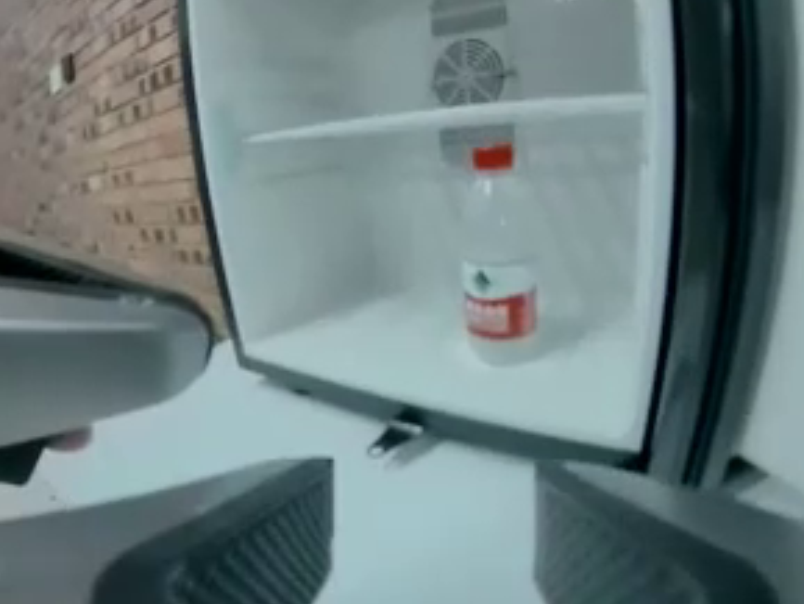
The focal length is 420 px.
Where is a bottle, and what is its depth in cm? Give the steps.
Location: (499, 304)
Edge pixels: (499, 146), (499, 363)
Span in pixels = 363 - 146 = 217 px
Actual span: about 17.4 cm
Depth = focal length * actual span / span in pixels = 420 * 17.4 / 217 = 33.7 cm
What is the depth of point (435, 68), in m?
0.446
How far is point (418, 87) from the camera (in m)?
0.463
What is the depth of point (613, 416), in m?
0.278
